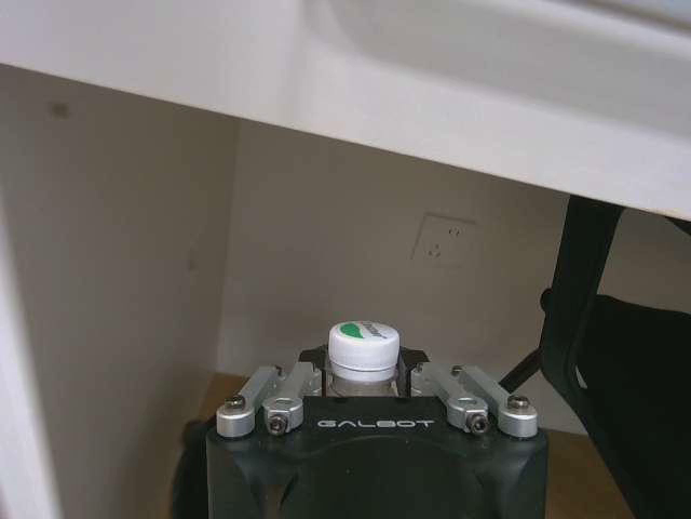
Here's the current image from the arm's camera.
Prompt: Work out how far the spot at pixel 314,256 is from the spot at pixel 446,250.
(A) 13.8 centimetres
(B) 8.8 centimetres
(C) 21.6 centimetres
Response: (C)

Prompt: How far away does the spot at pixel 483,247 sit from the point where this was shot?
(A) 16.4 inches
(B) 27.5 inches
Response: (B)

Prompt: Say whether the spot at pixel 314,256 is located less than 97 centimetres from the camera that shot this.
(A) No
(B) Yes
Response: (B)

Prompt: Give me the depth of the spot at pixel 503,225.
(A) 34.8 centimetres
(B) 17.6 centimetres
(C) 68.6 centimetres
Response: (C)

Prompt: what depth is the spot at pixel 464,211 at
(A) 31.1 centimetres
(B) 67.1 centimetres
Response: (B)

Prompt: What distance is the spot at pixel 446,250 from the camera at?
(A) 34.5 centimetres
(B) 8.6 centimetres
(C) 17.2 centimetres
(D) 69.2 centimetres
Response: (D)

